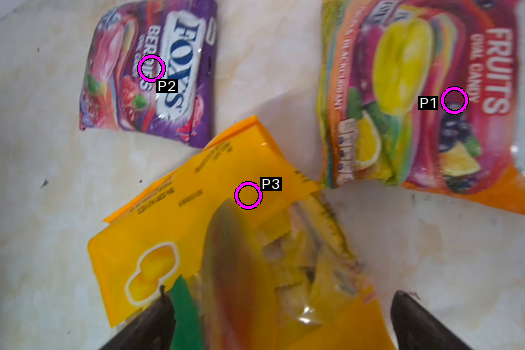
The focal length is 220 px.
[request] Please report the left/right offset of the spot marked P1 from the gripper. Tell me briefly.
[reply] 0.092 m to the right, approximately.
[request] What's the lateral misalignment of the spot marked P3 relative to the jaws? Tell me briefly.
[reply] 0.017 m to the left, approximately.
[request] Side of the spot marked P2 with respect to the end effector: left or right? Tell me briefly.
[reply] left
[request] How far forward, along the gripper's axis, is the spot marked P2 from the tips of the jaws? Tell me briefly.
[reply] Around 0.153 m forward.
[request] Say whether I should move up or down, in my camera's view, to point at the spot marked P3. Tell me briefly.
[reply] The gripper should go up.
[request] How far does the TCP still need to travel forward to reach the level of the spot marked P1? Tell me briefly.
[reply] 0.058 m or so.
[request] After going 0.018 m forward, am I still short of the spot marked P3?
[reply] Yep.
